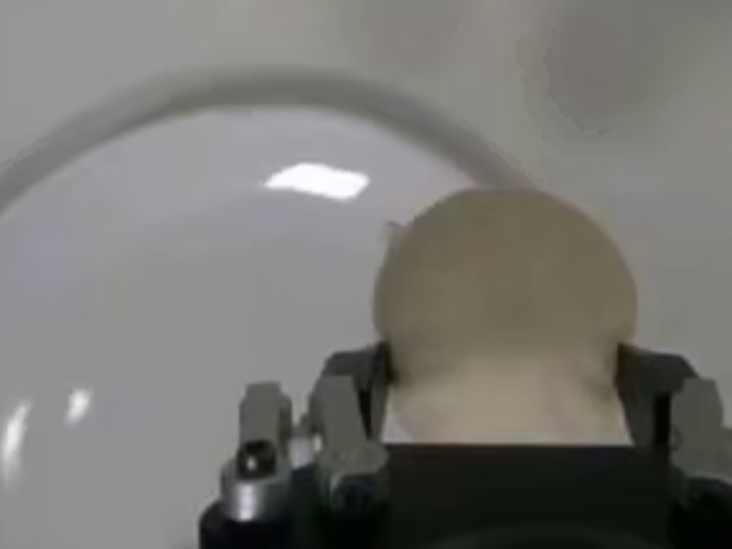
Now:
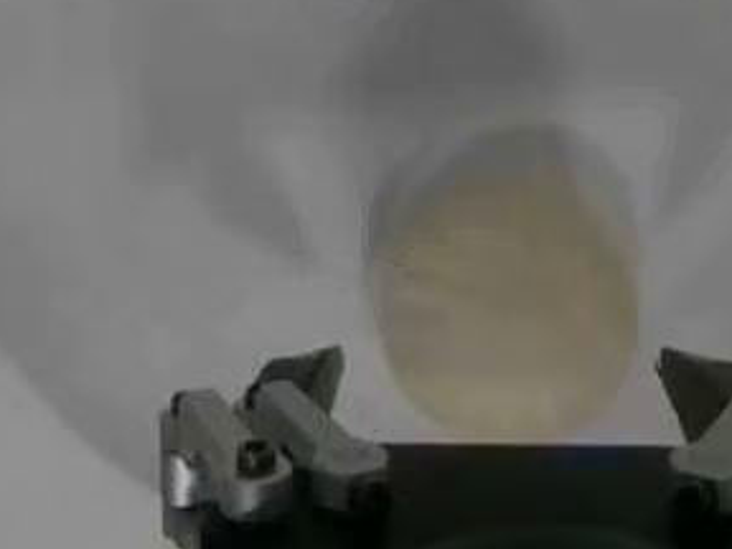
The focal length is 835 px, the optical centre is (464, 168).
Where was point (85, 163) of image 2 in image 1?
out of view
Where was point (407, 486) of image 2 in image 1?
on the gripper
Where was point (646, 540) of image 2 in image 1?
on the gripper
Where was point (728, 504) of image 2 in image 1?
on the gripper
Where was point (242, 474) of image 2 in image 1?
on the gripper
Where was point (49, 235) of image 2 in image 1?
out of view
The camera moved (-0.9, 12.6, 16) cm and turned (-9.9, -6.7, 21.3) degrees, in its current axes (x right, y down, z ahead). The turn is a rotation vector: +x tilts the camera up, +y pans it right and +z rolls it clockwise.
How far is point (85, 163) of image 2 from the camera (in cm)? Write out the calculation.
Match in image 1: out of view, so can't triangulate
Estimated depth: about 25.0 cm
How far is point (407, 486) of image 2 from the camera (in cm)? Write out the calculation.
Match in image 1: it moves with the camera, so can't triangulate
Estimated depth: about 15.2 cm
